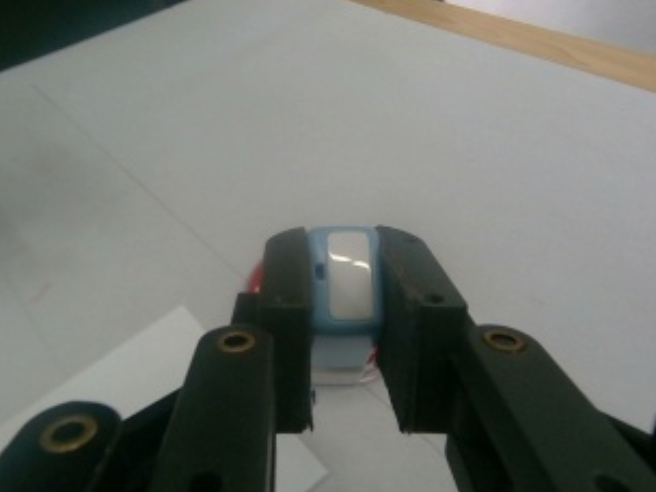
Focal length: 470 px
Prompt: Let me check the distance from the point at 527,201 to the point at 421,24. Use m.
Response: ~0.241m

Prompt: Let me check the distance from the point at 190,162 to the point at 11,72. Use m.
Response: ~0.243m

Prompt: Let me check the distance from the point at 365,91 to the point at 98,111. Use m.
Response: ~0.209m

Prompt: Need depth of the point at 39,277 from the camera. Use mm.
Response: ~243mm

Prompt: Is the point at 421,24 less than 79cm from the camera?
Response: Yes

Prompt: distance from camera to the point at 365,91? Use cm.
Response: ~35.4cm

